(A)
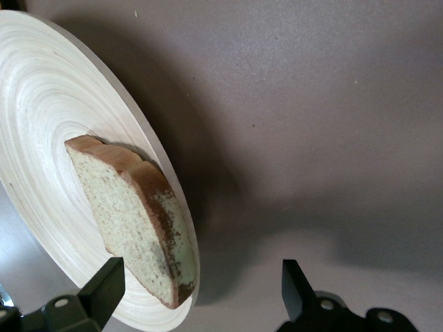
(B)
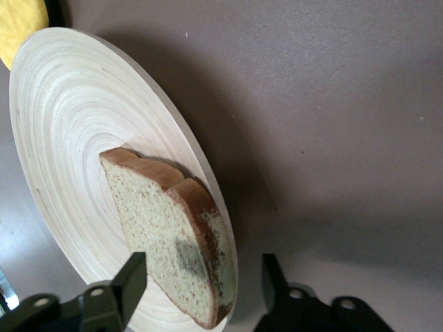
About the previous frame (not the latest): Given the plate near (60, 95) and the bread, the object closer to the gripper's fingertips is the bread.
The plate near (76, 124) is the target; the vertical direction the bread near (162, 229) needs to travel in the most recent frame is up.
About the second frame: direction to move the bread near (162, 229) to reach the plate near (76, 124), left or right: left
